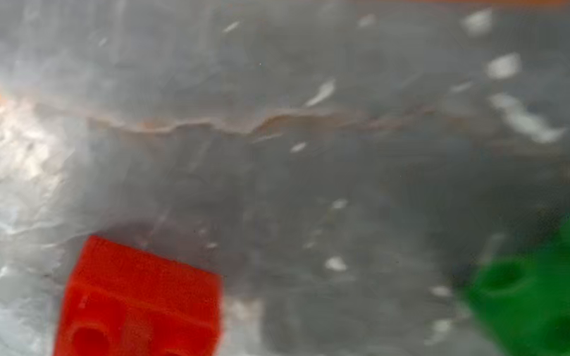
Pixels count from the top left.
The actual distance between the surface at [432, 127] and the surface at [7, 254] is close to 0.09 m.
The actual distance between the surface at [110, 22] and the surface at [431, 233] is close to 0.08 m.
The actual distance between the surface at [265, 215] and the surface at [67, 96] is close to 0.05 m.
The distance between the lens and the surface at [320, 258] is 0.11 m.
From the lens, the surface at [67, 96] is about 0.09 m away.
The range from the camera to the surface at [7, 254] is 0.10 m.
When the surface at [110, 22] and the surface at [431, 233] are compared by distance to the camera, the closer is the surface at [110, 22].
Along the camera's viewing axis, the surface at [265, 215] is 0.10 m out.
